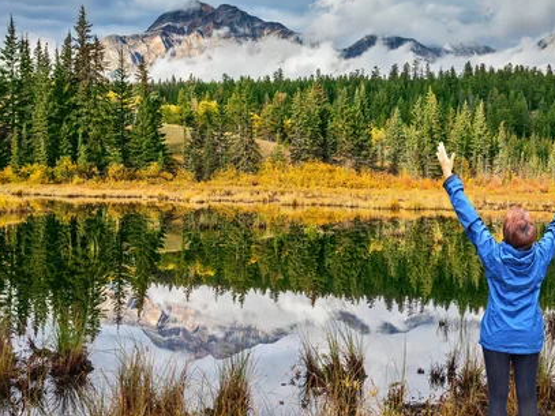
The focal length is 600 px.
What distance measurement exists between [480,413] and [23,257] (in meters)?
14.4

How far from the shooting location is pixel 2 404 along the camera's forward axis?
21.0ft

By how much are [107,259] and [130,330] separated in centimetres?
819

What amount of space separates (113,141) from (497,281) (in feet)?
193

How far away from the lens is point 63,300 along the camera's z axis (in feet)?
38.9

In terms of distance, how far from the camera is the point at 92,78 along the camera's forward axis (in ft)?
199

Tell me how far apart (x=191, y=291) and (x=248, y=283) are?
174cm

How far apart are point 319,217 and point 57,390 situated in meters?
27.0

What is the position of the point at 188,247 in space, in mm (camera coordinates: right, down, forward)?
(-3080, 1380, 21082)

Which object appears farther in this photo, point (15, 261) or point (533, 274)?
point (15, 261)

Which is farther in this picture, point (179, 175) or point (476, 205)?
point (179, 175)

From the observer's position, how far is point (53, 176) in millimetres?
54955

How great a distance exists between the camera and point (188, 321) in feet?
35.0

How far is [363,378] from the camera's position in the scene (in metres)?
7.40

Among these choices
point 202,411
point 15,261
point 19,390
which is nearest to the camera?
point 202,411

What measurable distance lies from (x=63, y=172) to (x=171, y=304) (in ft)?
153

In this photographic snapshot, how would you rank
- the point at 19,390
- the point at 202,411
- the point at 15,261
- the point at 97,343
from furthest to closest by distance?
the point at 15,261
the point at 97,343
the point at 19,390
the point at 202,411

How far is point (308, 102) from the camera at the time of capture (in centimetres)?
7791

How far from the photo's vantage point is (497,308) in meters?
4.24

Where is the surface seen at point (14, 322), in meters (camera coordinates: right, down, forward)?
(-4.25, 1.85, 9.90)

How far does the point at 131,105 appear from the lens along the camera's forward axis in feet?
232

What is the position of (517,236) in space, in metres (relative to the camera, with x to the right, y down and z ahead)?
(1.68, 0.20, 4.14)

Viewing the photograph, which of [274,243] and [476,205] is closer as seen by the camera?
[274,243]
